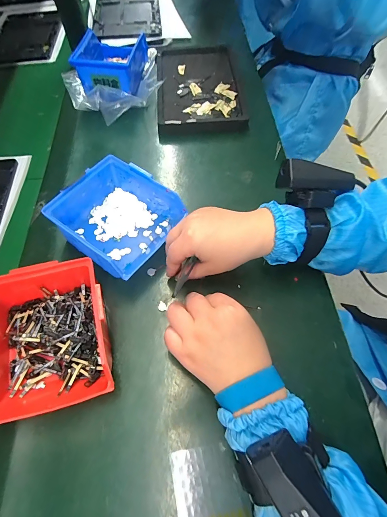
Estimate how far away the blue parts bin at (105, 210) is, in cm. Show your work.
Opposite edges: (81, 177), (156, 251)
Real span ≈ 13.9 cm
Span in pixels = √((156 − 81)² + (251 − 177)²) = 105 px
Focal length ≈ 280 px
Distance = focal length × real span / span in pixels = 280 × 13.9 / 105 = 37.1 cm
